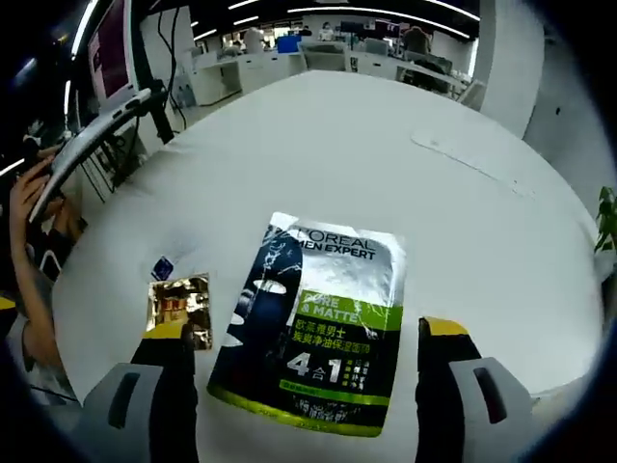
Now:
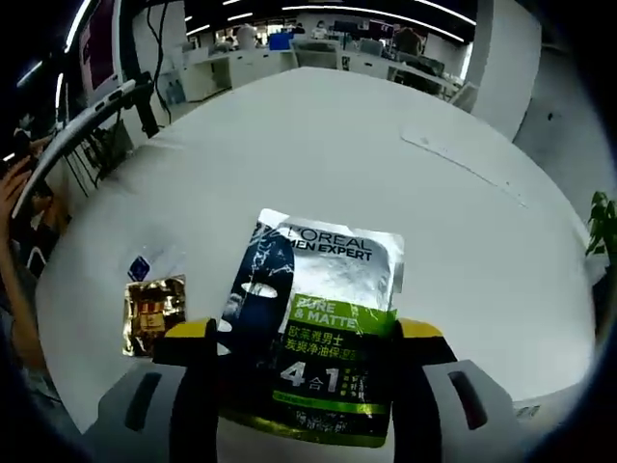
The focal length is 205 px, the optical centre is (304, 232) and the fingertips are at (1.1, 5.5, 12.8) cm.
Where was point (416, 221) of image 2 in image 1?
[419, 221]
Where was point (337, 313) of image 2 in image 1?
[340, 308]
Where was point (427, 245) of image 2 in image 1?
[429, 244]
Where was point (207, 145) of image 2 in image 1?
[223, 151]
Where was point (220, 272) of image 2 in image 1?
[235, 270]
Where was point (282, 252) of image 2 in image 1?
[292, 252]
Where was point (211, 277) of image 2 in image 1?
[228, 275]
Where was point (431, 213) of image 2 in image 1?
[435, 213]
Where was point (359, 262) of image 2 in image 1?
[362, 261]
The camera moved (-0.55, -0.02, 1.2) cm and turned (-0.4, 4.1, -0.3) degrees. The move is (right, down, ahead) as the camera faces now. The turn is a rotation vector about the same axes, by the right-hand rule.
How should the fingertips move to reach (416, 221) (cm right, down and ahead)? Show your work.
In image 1: (419, 221)
Lens distortion: too large to triangulate
Depth by eye: about 17.1 cm
Right of the camera: about 10.5 cm
Down from the camera: about -1.0 cm
From the fingertips = (right, down, depth) - fingertips = (10.5, -1.0, 17.1) - (1.1, 5.5, 12.8) = (9.4, -6.5, 4.3) cm
Between the fingers? no
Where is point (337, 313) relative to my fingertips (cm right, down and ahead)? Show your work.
In image 1: (340, 308)
Lens distortion: small
Corrected for the turn = (340, 308) rotated by (0.4, -4.1, 0.3) degrees = (325, 306)
Shift in x = 325 - 337 = -12 px
Pixels from centre = 325 - 304 = 21 px
Depth = (focal length * move right - pixels from centre * move ahead) / shift = (205 * (-0.55) - 21 * 1.2) / (-12) = (-112.75 - 25.2) / (-12) = -137.95 / (-12) = 11.5 cm
Right of the camera: about 2.0 cm
Down from the camera: about 4.9 cm
From the fingertips = (right, down, depth) - fingertips = (2.0, 4.9, 11.5) - (1.1, 5.5, 12.8) = (0.9, -0.6, -1.3) cm
Between the fingers? yes
